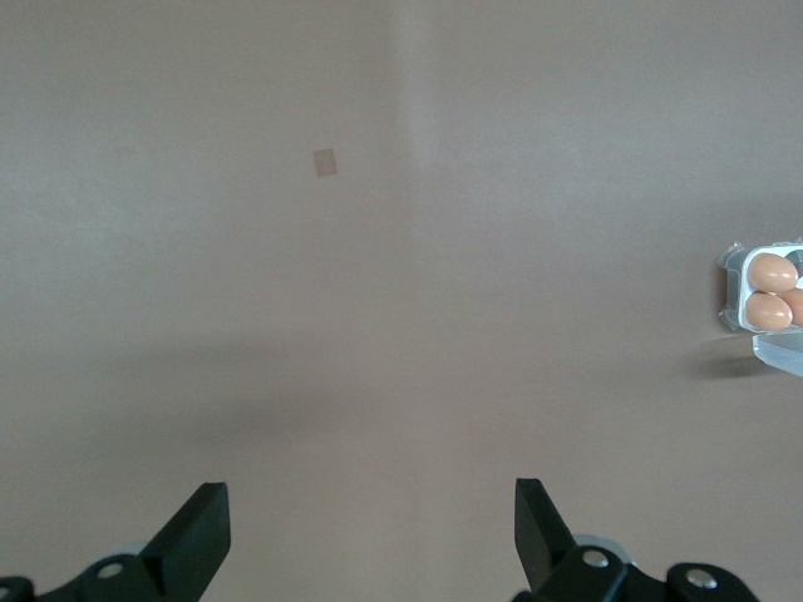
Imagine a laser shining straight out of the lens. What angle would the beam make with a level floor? 83°.
